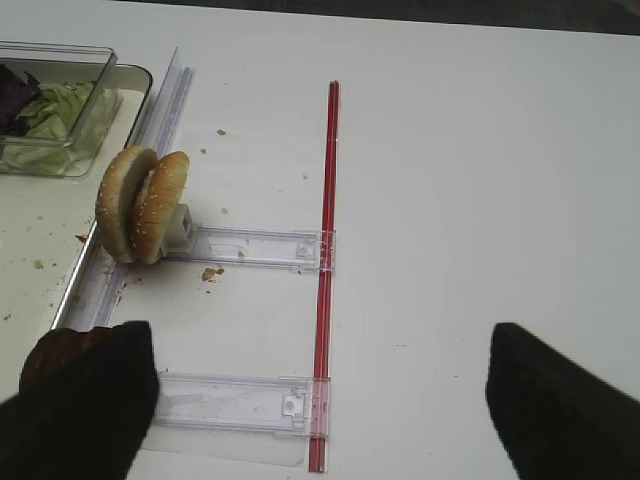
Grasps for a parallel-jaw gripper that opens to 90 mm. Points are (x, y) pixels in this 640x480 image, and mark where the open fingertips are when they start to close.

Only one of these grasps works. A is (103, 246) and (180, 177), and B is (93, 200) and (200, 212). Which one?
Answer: B

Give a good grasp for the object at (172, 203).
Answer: [[84, 220], [204, 183]]

